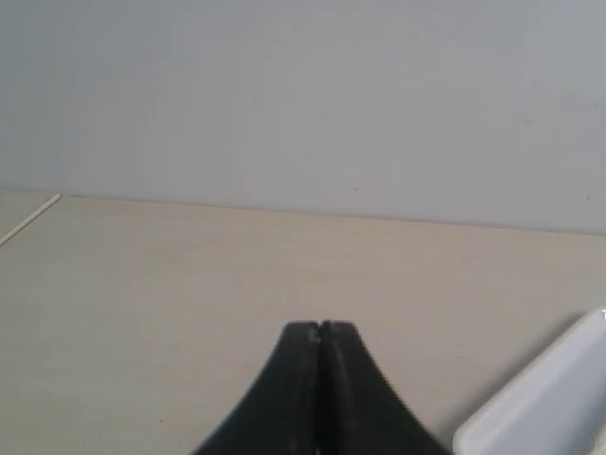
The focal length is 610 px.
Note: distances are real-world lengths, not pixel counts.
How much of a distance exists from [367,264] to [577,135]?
9.65 inches

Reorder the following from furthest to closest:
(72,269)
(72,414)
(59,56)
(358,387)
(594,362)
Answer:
(59,56), (72,269), (594,362), (72,414), (358,387)

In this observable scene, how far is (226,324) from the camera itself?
0.499 metres

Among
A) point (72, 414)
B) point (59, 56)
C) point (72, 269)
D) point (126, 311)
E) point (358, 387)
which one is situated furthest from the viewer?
point (59, 56)

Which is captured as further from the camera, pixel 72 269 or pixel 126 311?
pixel 72 269

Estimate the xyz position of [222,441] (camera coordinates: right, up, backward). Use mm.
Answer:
(-10, -26, -77)

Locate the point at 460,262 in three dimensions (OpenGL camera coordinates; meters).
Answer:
(0.155, -0.034, -0.601)

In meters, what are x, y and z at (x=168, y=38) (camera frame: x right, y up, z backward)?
(-0.132, 0.187, -0.606)

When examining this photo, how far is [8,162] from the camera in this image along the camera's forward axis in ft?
2.339

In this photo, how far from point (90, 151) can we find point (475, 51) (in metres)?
0.424

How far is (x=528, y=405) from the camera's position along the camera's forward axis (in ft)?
1.369

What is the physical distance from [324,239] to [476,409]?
26.4cm

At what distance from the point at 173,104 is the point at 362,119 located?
0.198 meters

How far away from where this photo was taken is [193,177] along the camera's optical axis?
688 mm

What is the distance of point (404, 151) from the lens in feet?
2.084

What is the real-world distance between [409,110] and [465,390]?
0.292 meters

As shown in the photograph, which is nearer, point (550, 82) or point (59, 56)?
point (550, 82)

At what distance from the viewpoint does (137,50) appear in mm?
618

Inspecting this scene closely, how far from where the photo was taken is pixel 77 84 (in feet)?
2.124

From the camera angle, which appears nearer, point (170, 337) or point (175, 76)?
point (170, 337)

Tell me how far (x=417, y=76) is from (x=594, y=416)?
0.337 m

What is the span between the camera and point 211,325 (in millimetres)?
497

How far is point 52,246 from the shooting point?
61.6 centimetres
